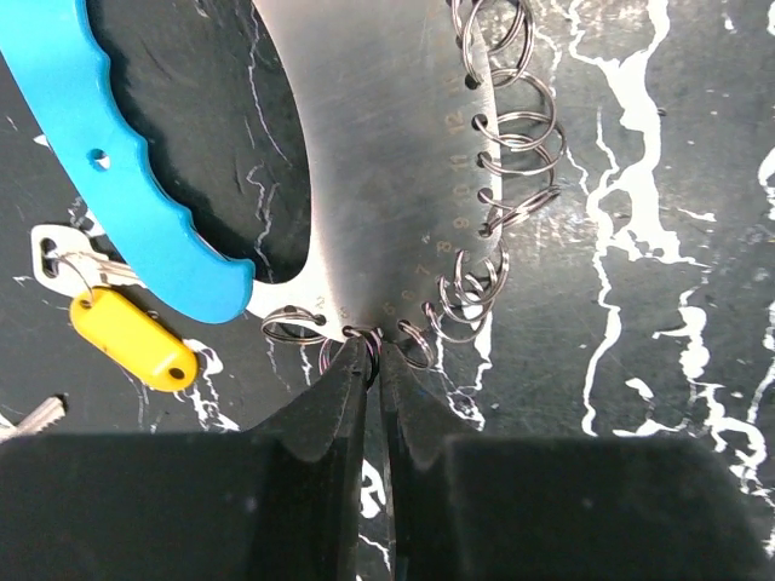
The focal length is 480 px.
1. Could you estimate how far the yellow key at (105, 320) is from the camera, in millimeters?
164 millimeters.
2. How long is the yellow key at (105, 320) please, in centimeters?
4.9 centimeters.
